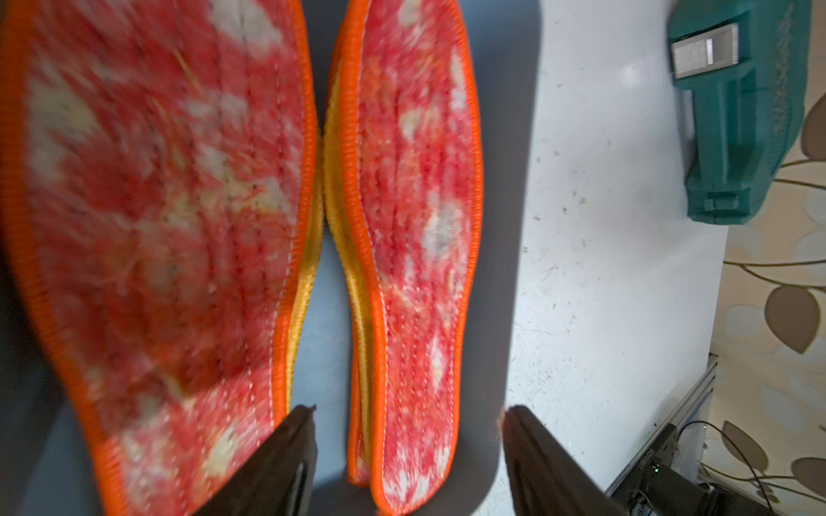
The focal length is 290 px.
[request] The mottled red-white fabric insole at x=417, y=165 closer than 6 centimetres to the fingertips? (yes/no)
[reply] no
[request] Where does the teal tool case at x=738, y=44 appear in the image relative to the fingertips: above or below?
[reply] The teal tool case at x=738, y=44 appears above the fingertips in the image.
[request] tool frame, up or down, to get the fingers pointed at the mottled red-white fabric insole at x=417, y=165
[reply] You'd move up.
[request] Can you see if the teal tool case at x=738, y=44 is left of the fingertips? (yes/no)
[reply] no
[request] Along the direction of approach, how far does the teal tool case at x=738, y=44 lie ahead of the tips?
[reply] Roughly 22.8 centimetres ahead of the tips.
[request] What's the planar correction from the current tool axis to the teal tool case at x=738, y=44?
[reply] Go 27.4 centimetres to the right and 12.8 centimetres up.
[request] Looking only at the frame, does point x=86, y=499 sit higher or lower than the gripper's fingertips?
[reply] In the frame, point x=86, y=499 appears lower than the gripper's fingertips.
